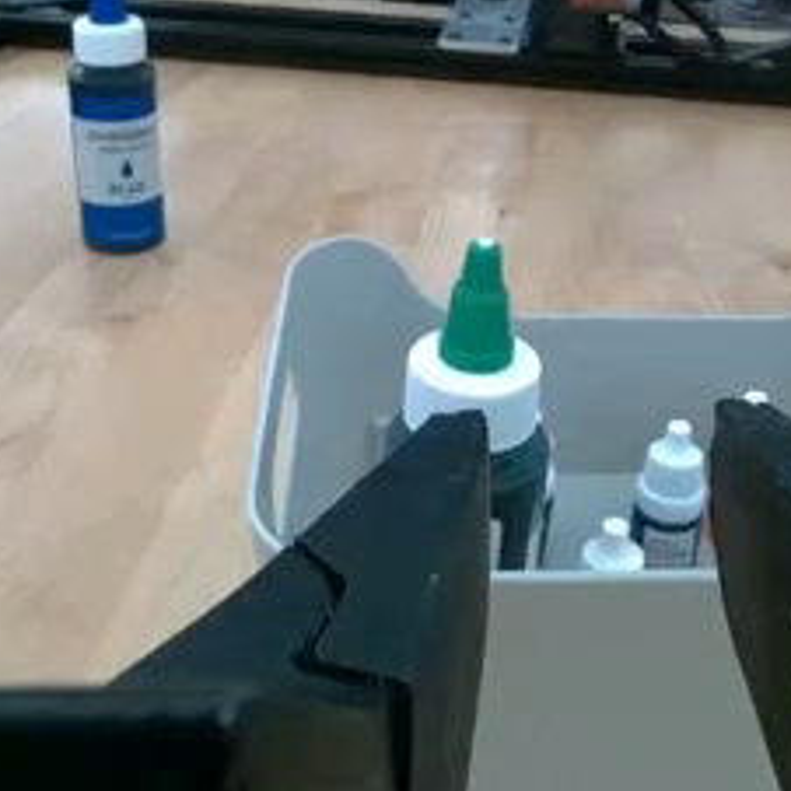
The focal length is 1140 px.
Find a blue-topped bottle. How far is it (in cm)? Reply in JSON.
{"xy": [113, 78], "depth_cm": 43.2}
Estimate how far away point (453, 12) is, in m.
0.730
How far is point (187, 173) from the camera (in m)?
0.542
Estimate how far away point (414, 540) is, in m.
0.075
